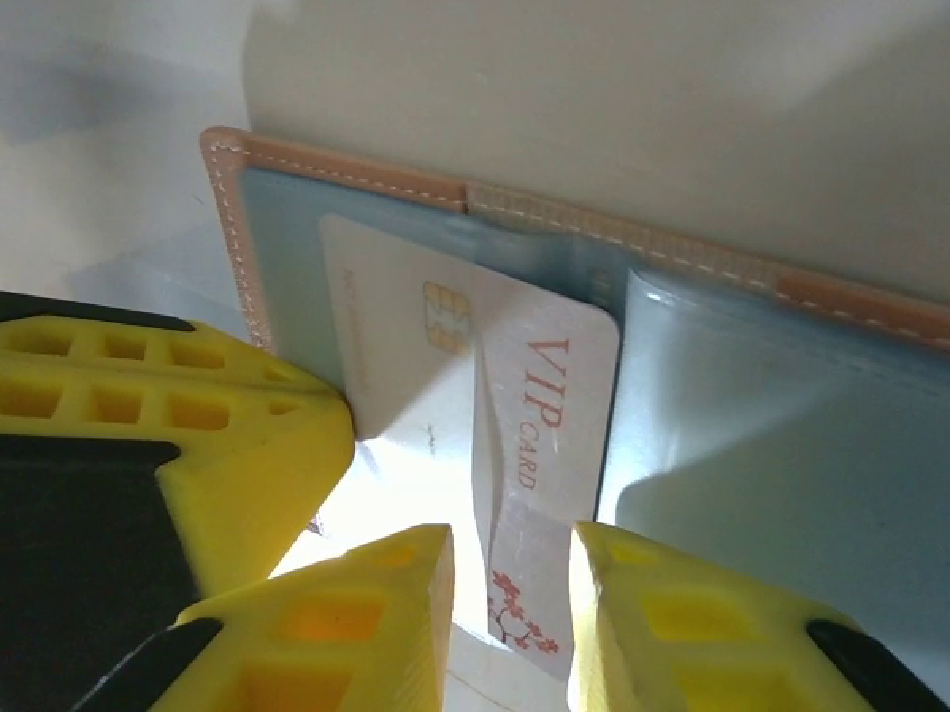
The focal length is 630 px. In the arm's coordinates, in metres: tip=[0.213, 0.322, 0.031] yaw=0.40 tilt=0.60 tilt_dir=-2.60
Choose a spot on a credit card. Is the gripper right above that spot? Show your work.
Credit card: at (478, 381)
Where the gripper would land: (558, 499)
Offset right in the image: about -0.015 m
Offset up in the image: about 0.017 m
Image right, in the arm's axes = (cos(yaw), sin(yaw)) = (cos(0.40), sin(0.40)) = (0.921, 0.389)
Image up, in the arm's axes = (-sin(yaw), cos(yaw)) = (-0.389, 0.921)
Move = offset right * image right + offset up * image up = -0.015 * (0.921, 0.389) + 0.017 * (-0.389, 0.921) = (-0.020, 0.010) m
Target = tip + move = (0.213, 0.322) + (-0.020, 0.010) = (0.193, 0.332) m
Length of the move = sqrt((-0.020)^2 + 0.010^2) = 0.022 m
Lined up (within 0.02 m)? 0.022 >= 0.02, so no
